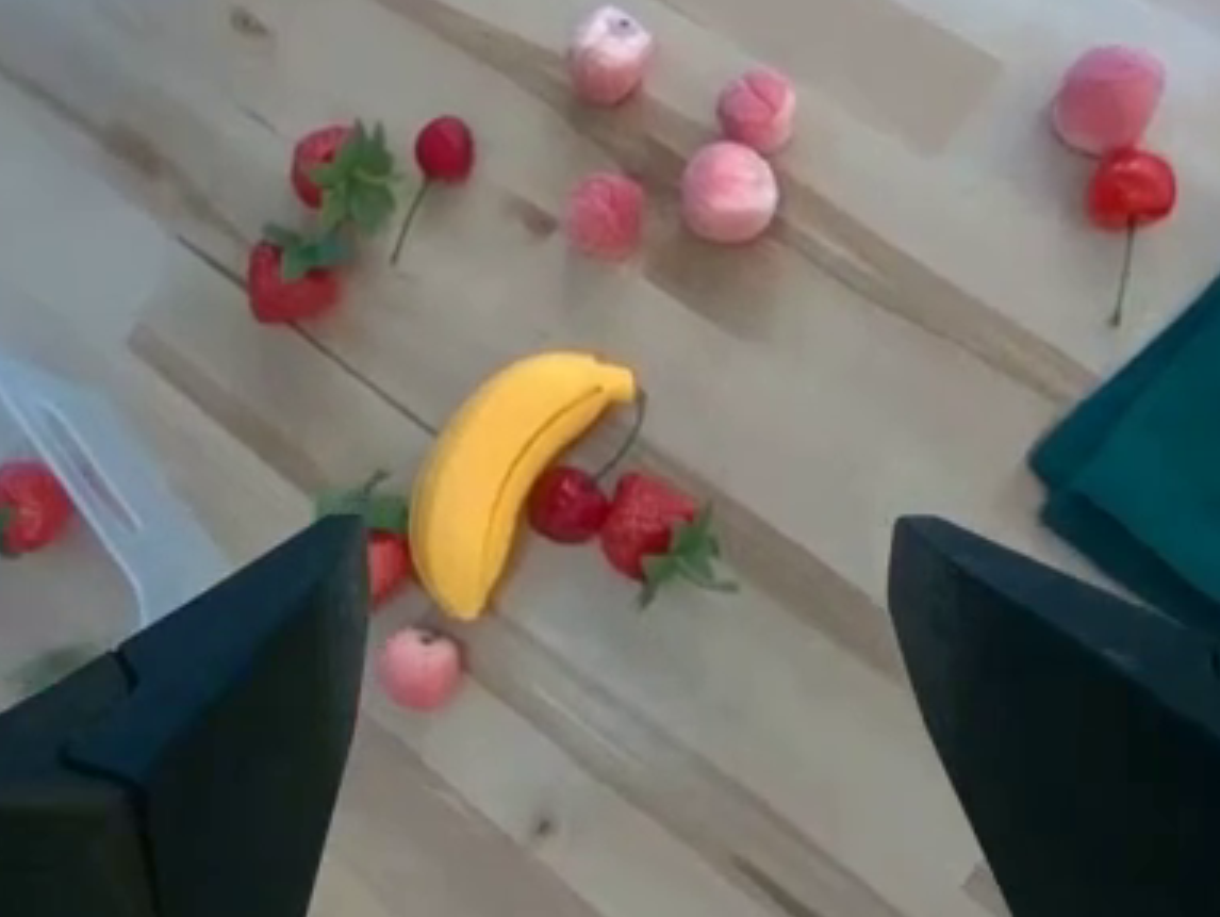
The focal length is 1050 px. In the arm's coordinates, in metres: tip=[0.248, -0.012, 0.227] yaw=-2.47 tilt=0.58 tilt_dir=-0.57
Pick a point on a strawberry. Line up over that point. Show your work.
Strawberry: pixel (662, 547)
Going straight down, the gripper lands at: (750, 574)
Offset right in the image: about -0.025 m
Offset up in the image: about 0.009 m
Image right, in the arm's axes = (cos(yaw), sin(yaw)) = (cos(-2.47), sin(-2.47)) = (-0.783, -0.622)
Image up, in the arm's axes = (-sin(yaw), cos(yaw)) = (0.622, -0.783)
Move = offset right * image right + offset up * image up = -0.025 * (-0.783, -0.622) + 0.009 * (0.622, -0.783) = (0.025, 0.009) m
Target = tip + move = (0.248, -0.012) + (0.025, 0.009) = (0.273, -0.003) m
Distance to move = sqrt(0.025^2 + 0.009^2) = 0.027 m
Lined up before the move (within 0.02 m)? 0.027 >= 0.02, so no
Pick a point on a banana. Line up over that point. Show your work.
Banana: pixel (534, 407)
Going straight down, the gripper lands at: (750, 574)
Offset right in the image: about -0.064 m
Offset up in the image: about 0.052 m
Image right, in the arm's axes = (cos(yaw), sin(yaw)) = (cos(-2.47), sin(-2.47)) = (-0.783, -0.622)
Image up, in the arm's axes = (-sin(yaw), cos(yaw)) = (0.622, -0.783)
Move = offset right * image right + offset up * image up = -0.064 * (-0.783, -0.622) + 0.052 * (0.622, -0.783) = (0.082, -0.001) m
Target = tip + move = (0.248, -0.012) + (0.082, -0.001) = (0.330, -0.013) m
Distance to move = sqrt(0.082^2 + (-0.001)^2) = 0.082 m
Lined up before the move (within 0.02 m)? 0.082 >= 0.02, so no
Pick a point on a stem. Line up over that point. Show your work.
Stem: pixel (611, 464)
Going straight down, the gripper lands at: (750, 574)
Offset right in the image: about -0.045 m
Offset up in the image: about 0.037 m
Image right, in the arm's axes = (cos(yaw), sin(yaw)) = (cos(-2.47), sin(-2.47)) = (-0.783, -0.622)
Image up, in the arm's axes = (-sin(yaw), cos(yaw)) = (0.622, -0.783)
Move = offset right * image right + offset up * image up = -0.045 * (-0.783, -0.622) + 0.037 * (0.622, -0.783) = (0.058, -0.001) m
Target = tip + move = (0.248, -0.012) + (0.058, -0.001) = (0.306, -0.013) m
Distance to move = sqrt(0.058^2 + (-0.001)^2) = 0.058 m
Lined up before the move (within 0.02 m)? 0.058 >= 0.02, so no
